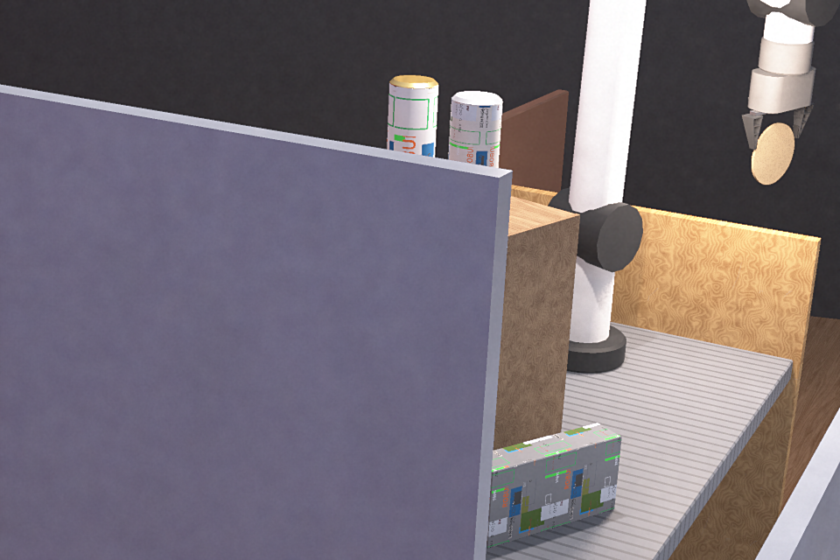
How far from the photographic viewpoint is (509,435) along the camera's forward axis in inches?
60.72

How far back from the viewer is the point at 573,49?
4.161m

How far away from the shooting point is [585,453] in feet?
4.769

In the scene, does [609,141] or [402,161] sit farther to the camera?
[609,141]

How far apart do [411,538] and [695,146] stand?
3.408 metres

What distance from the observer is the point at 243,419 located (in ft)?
3.147

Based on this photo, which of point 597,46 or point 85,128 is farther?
point 597,46

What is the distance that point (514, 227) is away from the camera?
1480mm

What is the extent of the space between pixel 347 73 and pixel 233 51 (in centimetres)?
37.3

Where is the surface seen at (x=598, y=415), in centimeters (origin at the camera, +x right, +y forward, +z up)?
(22.2, 173.6, -16.8)

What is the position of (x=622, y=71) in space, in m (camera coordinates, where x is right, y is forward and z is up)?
(0.254, 1.757, 0.262)

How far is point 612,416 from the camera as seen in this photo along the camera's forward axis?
5.686 feet

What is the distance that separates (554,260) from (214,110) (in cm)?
308.3

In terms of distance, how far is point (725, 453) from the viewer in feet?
5.411

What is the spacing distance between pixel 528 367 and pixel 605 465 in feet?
0.456

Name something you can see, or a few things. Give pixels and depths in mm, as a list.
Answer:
- box (552,482): 1438 mm

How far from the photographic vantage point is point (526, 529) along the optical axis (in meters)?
1.437

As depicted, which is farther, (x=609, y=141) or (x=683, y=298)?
(x=683, y=298)
